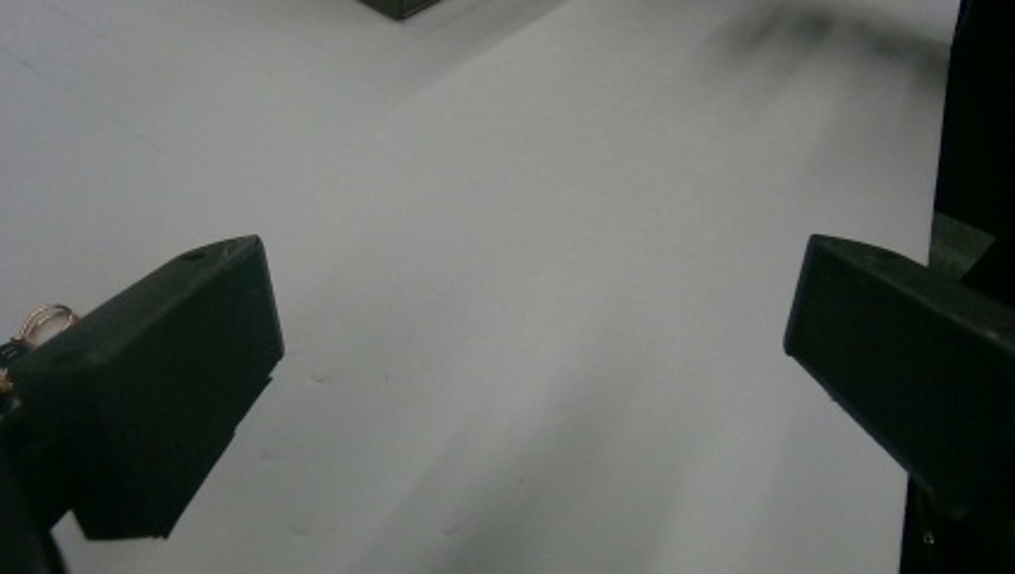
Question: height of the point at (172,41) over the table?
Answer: around 0.0 cm

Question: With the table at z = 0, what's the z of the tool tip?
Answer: around 6.2 cm

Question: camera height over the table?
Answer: around 14.5 cm

